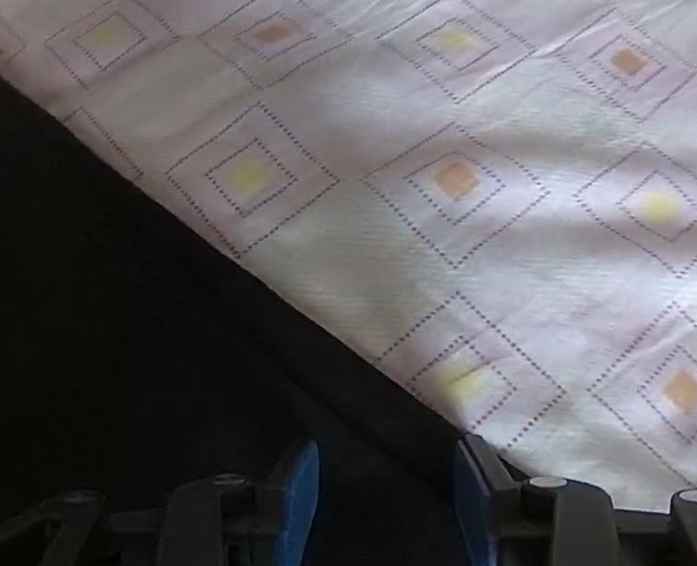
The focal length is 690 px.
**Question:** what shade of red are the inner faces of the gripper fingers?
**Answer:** they're blue, not red

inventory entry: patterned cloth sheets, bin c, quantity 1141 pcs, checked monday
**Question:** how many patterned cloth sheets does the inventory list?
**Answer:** 1141 pcs

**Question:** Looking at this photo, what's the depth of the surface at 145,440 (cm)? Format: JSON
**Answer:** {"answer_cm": 16.9}

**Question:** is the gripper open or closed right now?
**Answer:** it's open, with a clear gap between the fingers.

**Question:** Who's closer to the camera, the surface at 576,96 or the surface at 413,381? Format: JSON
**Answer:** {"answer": "surface at 413,381"}

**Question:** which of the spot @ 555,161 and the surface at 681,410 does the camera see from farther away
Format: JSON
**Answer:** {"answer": "spot @ 555,161"}

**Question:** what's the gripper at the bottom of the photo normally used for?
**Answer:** it's used for grabbing and holding things.

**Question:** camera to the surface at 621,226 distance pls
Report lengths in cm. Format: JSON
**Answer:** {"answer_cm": 18.6}

